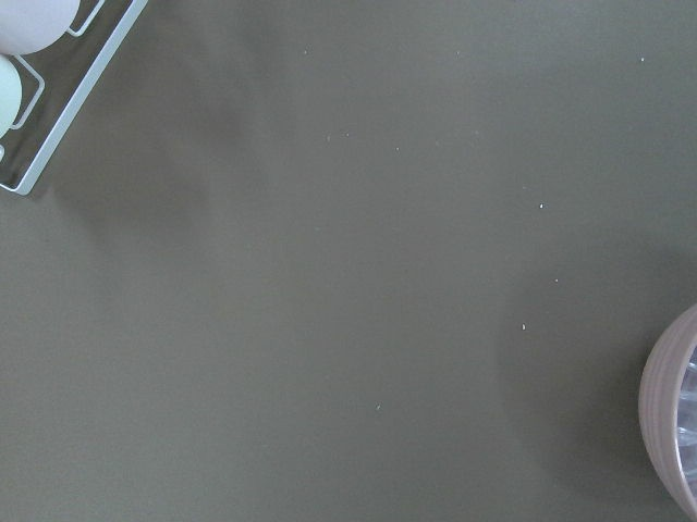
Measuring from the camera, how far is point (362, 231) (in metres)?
0.398

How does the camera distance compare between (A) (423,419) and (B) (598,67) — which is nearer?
(A) (423,419)

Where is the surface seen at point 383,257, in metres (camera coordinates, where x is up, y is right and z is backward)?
(0.005, 0.027, -0.396)

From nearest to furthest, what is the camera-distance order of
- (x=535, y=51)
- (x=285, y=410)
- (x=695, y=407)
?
1. (x=695, y=407)
2. (x=285, y=410)
3. (x=535, y=51)

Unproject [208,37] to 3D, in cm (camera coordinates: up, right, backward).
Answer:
(18.2, -11.2, -40.6)

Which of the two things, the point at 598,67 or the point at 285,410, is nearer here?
the point at 285,410

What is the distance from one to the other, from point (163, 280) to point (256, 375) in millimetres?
102

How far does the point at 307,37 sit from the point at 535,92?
7.50 inches

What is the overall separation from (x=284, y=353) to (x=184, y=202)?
14.1 cm

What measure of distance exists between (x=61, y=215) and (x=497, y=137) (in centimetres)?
34.7

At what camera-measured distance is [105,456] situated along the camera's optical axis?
374 millimetres

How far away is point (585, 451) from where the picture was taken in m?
0.390

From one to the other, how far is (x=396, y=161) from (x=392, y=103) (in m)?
0.047

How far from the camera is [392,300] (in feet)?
1.292

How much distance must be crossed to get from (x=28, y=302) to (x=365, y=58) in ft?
1.060

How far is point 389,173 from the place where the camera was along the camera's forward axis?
40.2cm

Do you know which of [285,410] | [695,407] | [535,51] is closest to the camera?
[695,407]

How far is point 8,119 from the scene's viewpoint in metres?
0.311

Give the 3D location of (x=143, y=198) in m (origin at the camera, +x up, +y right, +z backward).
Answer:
(0.051, -0.159, -0.392)

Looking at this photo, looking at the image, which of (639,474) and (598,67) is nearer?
(639,474)

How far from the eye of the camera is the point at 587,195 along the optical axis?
1.339 feet

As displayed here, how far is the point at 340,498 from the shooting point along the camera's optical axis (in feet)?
1.244

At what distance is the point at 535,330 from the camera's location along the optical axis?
1.302 feet
